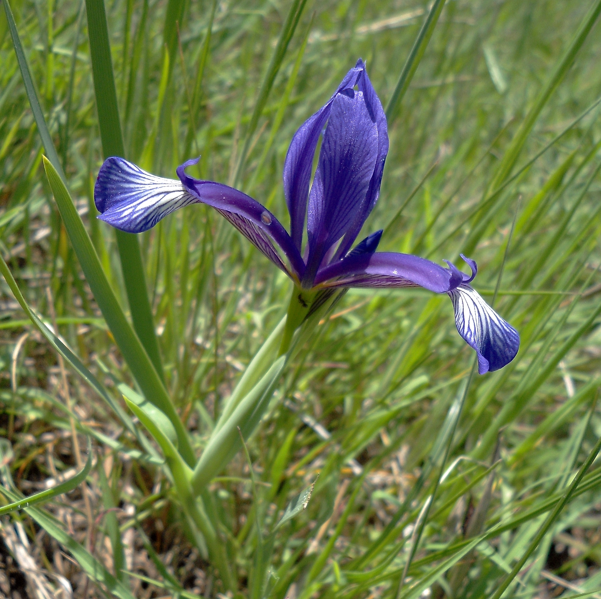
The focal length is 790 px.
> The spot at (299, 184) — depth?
0.132m
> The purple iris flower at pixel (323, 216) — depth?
0.130m
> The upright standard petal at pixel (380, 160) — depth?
0.128m
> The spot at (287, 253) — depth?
0.129m
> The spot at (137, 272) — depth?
0.129m
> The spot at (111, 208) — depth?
0.117m
